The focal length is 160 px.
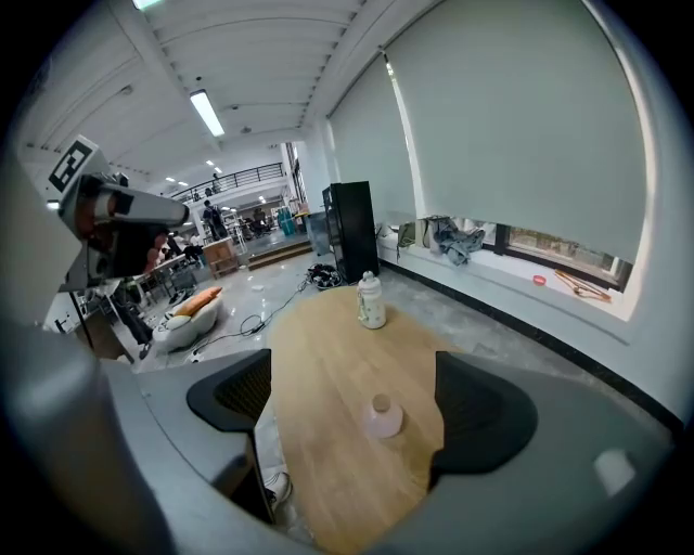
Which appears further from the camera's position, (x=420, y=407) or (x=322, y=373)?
(x=322, y=373)

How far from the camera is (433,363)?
36.4 centimetres

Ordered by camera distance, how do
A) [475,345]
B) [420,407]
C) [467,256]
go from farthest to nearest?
1. [467,256]
2. [475,345]
3. [420,407]

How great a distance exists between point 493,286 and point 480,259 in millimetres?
215

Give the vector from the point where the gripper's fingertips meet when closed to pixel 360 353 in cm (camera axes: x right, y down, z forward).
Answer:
(4.5, 18.4, 34.0)

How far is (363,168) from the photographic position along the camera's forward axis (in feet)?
6.953

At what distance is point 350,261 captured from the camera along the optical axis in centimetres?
173.7

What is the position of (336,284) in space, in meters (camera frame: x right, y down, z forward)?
(-0.121, 0.127, 1.784)

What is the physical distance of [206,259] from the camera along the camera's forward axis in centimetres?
306.6

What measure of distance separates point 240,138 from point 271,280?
3.315 meters

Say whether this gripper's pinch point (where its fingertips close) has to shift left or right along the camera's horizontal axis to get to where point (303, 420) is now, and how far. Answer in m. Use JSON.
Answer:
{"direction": "left", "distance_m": 0.094}

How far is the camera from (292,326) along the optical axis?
0.613m

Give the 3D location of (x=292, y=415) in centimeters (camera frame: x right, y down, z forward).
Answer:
(-13.0, 33.4, 29.8)

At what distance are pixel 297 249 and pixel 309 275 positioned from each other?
1.843 m

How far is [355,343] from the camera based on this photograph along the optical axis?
1.602ft

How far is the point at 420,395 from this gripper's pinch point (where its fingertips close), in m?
0.341

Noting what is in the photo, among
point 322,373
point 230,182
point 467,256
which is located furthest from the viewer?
point 230,182

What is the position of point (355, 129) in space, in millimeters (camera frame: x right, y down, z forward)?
(108, -2082, 1904)

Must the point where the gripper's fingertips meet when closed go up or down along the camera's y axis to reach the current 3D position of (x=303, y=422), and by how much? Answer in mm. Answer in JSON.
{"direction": "down", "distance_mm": 282}

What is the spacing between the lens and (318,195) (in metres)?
3.743

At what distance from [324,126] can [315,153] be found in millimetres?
663

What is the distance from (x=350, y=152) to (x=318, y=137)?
105.6 cm

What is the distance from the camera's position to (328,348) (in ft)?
1.598

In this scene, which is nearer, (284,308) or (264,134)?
(284,308)

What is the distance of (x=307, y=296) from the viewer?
1.797 m

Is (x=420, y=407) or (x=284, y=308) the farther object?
(x=284, y=308)

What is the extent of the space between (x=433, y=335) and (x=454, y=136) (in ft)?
4.694
